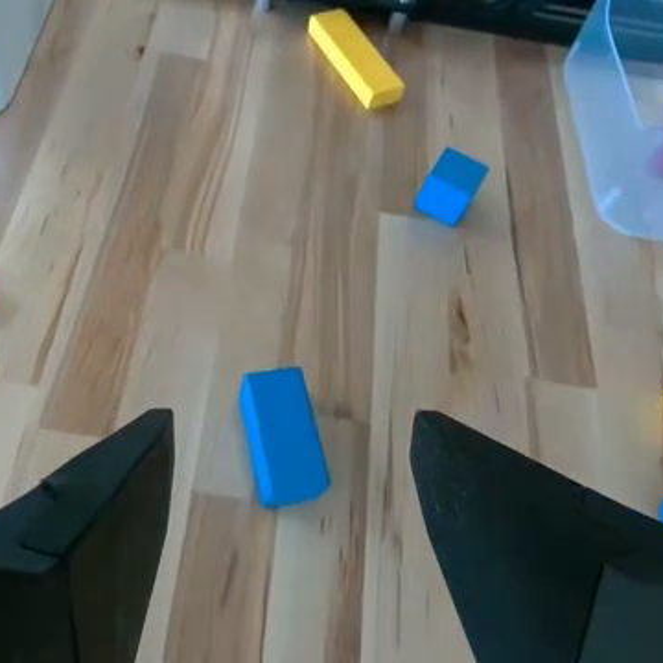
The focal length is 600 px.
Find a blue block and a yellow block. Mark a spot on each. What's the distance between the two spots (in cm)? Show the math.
Blue block: at (291, 477), depth ≈ 27.2 cm
Yellow block: at (358, 61), depth ≈ 42.9 cm
Difference in the image plane ≈ 27.0 cm
Depth difference = 42.9 - 27.2 = 15.7 cm
Distance = sqrt(difference in the image plane^2 + depth difference^2) = sqrt(27.0^2 + 15.7^2) = 31.2 cm
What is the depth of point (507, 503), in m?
0.077
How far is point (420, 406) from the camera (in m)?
0.327
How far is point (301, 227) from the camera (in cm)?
37.4
